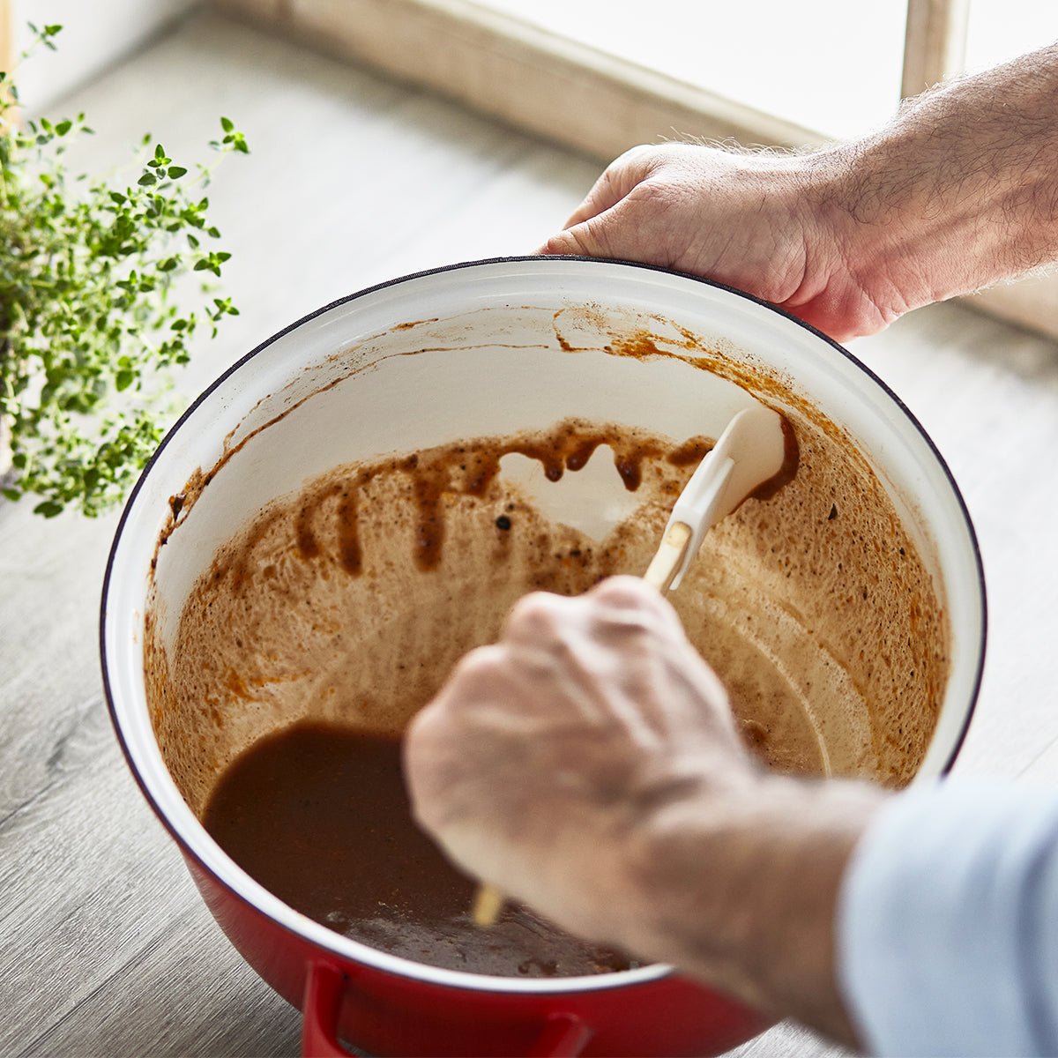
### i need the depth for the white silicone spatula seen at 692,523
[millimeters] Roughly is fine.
Looking through the camera, the white silicone spatula seen at 692,523 is about 573 millimeters away.

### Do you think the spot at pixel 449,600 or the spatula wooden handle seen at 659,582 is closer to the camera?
Of the spot at pixel 449,600 and the spatula wooden handle seen at 659,582, nearest the camera position is the spatula wooden handle seen at 659,582.

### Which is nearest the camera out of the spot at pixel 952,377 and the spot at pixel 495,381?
Between the spot at pixel 952,377 and the spot at pixel 495,381, the one that comes first in depth is the spot at pixel 495,381.

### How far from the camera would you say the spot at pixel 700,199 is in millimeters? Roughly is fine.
Along the camera's viewing axis, the spot at pixel 700,199 is 588 millimeters out.

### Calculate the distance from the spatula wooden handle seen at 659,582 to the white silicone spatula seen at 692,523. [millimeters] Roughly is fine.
The straight-line distance between the spatula wooden handle seen at 659,582 and the white silicone spatula seen at 692,523 is 30 millimeters.

